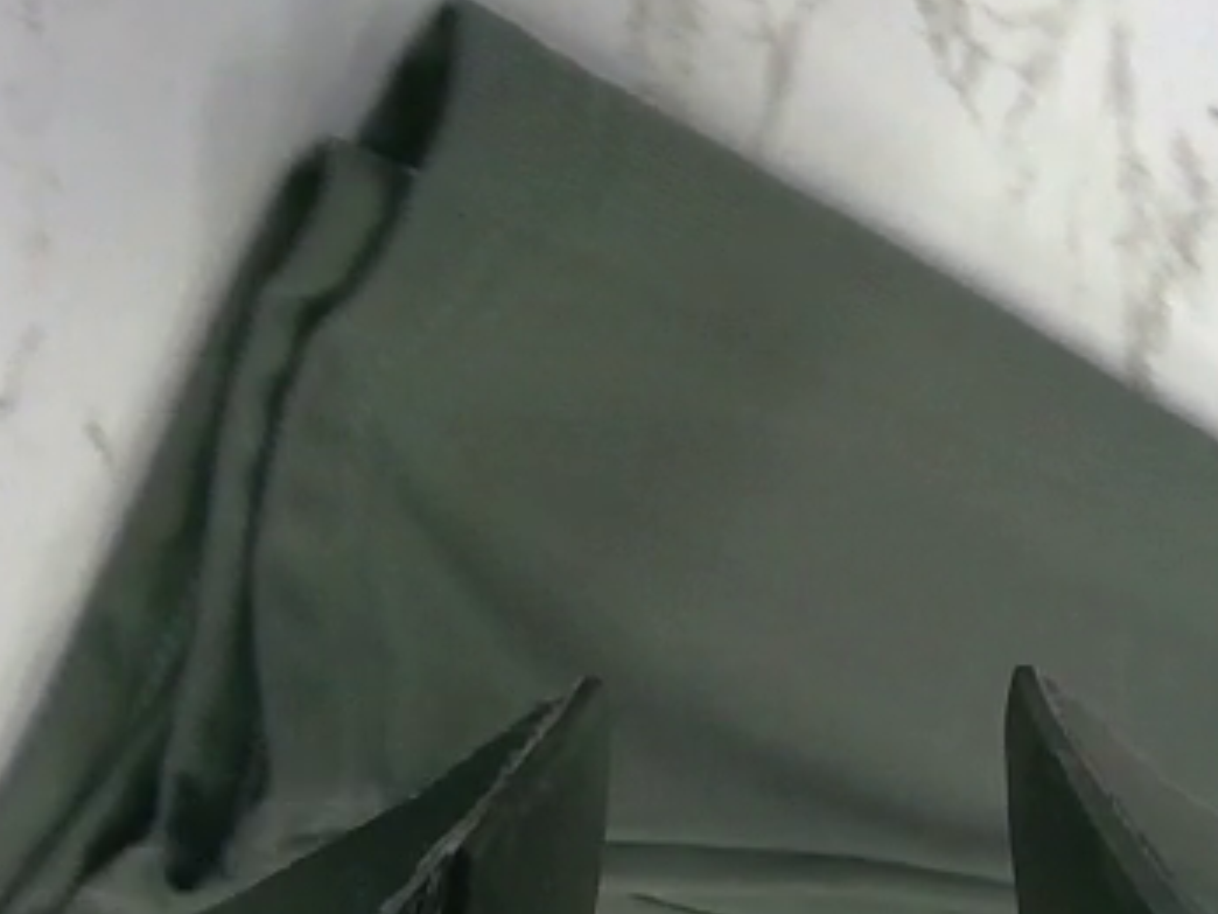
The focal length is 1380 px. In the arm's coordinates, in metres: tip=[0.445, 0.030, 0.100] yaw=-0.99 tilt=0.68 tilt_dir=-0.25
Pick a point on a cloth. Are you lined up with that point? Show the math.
Cloth: at (558, 400)
Spot straight below the gripper: (522, 453)
Error right in the picture ≈ 0.007 m
Error up in the picture ≈ 0.007 m
Picture right, in the arm's axes = (cos(yaw), sin(yaw)) = (cos(-0.99), sin(-0.99)) = (0.549, -0.836)
Picture up, in the arm's axes = (-sin(yaw), cos(yaw)) = (0.836, 0.549)
Move = error right * picture right + error up * picture up = 0.007 * (0.549, -0.836) + 0.007 * (0.836, 0.549) = (0.010, -0.002) m
Goal = tip + move = (0.445, 0.030) + (0.010, -0.002) = (0.455, 0.028) m
Length of the move = sqrt(0.010^2 + (-0.002)^2) = 0.010 m
Lined up (within 0.02 m)? 0.010 < 0.02, so yes
